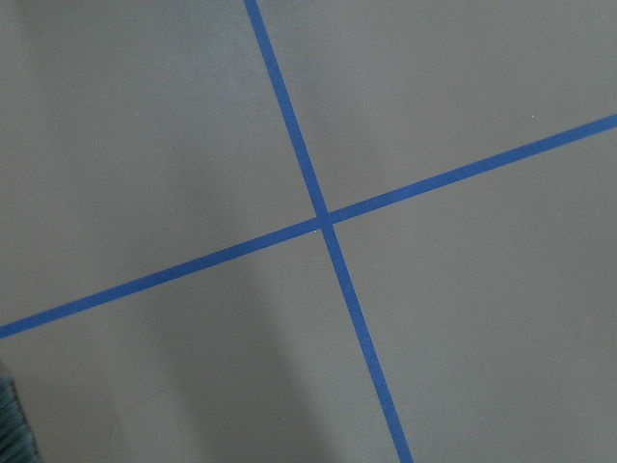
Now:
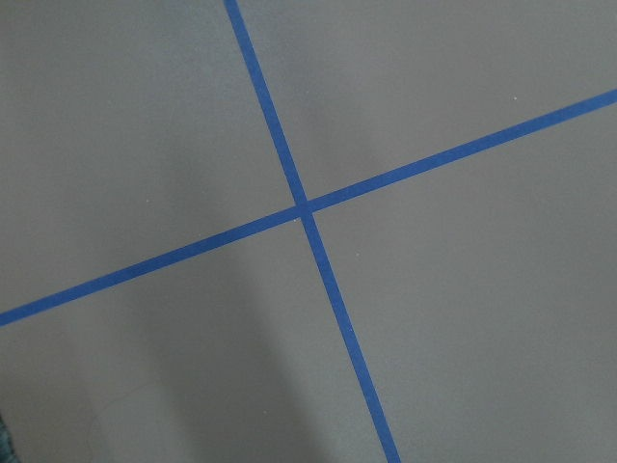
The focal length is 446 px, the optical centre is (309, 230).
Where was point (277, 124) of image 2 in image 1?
[299, 138]
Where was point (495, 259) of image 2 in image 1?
[511, 273]
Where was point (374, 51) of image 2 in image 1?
[395, 68]
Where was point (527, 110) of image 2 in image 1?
[544, 127]
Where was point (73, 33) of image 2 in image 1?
[104, 47]
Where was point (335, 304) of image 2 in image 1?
[353, 314]
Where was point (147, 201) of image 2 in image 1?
[172, 210]
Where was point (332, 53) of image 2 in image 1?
[354, 70]
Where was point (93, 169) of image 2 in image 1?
[120, 178]
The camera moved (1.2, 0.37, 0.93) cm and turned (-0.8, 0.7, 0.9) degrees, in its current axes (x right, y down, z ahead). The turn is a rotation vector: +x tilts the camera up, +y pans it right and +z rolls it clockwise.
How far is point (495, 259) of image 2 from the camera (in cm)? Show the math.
Same point in image 1: (511, 273)
Lens distortion: small
With the camera's turn undone = (511, 273) rotated by (0.8, -0.7, -0.9) degrees = (505, 263)
Shift in x = 505 − 495 = 10 px
Pixels from centre = 505 − 309 = 196 px
Depth = (focal length × move right − pixels from centre × move ahead) ÷ shift = (446 × 1.2 − 196 × 0.93) ÷ 10 = (535.2 − 182.28) ÷ 10 = 352.92 ÷ 10 = 35.3 cm
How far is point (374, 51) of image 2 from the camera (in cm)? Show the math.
Same point in image 1: (395, 68)
Lens distortion: small
With the camera's turn undone = (395, 68) rotated by (0.8, -0.7, -0.9) degrees = (387, 60)
Shift in x = 387 − 374 = 13 px
Pixels from centre = 387 − 309 = 78 px
Depth = (focal length × move right − pixels from centre × move ahead) ÷ shift = (446 × 1.2 − 78 × 0.93) ÷ 13 = (535.2 − 72.54) ÷ 13 = 462.66 ÷ 13 = 35.6 cm
